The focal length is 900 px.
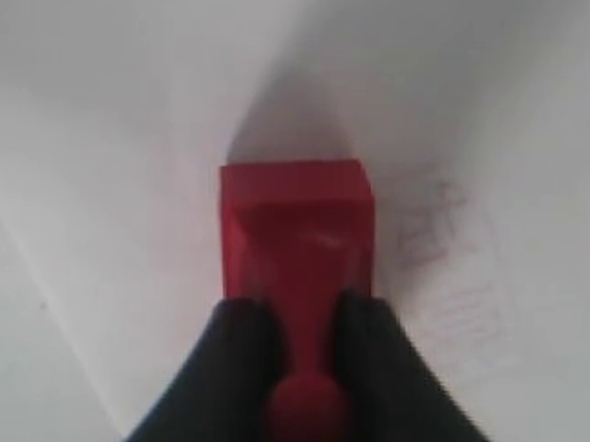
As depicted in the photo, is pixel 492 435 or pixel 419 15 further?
pixel 492 435

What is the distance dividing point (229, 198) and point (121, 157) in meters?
0.018

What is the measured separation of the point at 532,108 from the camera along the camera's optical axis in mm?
123

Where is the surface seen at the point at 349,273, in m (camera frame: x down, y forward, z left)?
(0.006, 0.111, -0.007)

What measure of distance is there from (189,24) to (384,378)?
0.052 m

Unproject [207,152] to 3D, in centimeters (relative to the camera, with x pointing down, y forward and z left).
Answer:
(-0.9, 12.3, 1.2)

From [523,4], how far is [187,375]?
0.211 feet

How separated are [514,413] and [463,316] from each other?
0.062 ft

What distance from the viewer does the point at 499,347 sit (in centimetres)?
13.8

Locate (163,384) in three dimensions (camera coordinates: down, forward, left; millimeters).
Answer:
(24, 137, 19)

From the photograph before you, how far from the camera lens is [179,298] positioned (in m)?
0.131

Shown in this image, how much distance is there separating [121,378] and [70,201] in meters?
0.029

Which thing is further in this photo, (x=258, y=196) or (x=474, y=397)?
(x=474, y=397)

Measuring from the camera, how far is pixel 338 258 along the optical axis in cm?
11.1

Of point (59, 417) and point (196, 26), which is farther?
point (59, 417)

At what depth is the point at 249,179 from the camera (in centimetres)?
12.0

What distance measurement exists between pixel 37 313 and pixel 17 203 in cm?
1.7

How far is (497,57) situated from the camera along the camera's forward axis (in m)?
0.120

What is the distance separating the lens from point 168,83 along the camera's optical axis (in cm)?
11.9

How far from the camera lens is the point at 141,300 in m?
0.131

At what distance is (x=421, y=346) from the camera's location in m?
0.138
